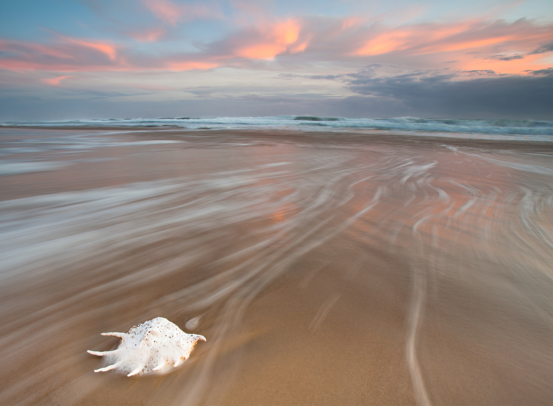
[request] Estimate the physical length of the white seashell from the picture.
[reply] Approximately 16.0 cm.
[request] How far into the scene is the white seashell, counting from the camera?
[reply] The camera is 47.0 cm from the white seashell.
